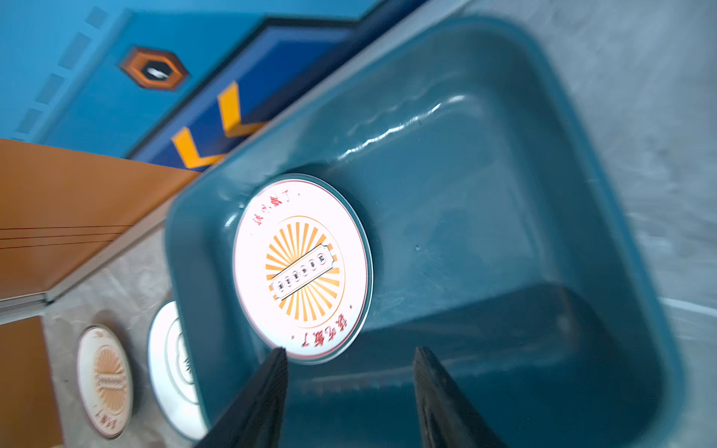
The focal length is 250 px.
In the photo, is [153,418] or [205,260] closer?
[205,260]

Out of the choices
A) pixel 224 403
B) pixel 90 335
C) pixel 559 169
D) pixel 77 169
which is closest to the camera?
pixel 559 169

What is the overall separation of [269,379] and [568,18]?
284 millimetres

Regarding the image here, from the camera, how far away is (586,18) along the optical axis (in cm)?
18.2

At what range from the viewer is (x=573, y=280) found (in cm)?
17.8

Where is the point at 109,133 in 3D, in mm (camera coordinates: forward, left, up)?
(253, 242, 78)

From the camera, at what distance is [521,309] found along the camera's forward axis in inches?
7.73

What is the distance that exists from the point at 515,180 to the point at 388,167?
102mm

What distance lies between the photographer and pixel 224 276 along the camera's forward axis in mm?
304

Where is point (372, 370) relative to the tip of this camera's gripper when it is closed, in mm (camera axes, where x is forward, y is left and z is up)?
(151, -22, -89)

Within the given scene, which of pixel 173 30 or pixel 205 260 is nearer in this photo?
pixel 173 30

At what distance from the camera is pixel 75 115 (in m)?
0.221

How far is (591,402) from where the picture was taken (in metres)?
0.151

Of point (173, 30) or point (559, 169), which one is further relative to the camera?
point (173, 30)

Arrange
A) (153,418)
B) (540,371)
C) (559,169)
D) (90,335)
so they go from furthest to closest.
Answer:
(90,335), (153,418), (540,371), (559,169)

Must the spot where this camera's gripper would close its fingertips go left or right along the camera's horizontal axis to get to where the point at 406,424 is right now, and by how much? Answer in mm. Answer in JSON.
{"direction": "right", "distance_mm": 45}

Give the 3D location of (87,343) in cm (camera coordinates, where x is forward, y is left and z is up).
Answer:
(46.1, 48.0, -21.8)

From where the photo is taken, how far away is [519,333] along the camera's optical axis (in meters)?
0.196

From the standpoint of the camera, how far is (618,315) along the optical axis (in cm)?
13.9

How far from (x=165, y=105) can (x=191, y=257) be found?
5.81 inches

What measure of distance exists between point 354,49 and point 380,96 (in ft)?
0.354

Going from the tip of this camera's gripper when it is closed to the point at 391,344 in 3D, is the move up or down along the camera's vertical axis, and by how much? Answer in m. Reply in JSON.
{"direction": "down", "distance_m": 0.062}

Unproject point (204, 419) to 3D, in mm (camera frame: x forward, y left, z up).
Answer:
(244, 141, -184)

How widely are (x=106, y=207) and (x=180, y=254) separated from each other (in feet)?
0.695

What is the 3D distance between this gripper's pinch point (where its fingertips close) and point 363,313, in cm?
13.6

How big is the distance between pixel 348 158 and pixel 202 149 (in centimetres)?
20.8

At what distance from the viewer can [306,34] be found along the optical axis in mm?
233
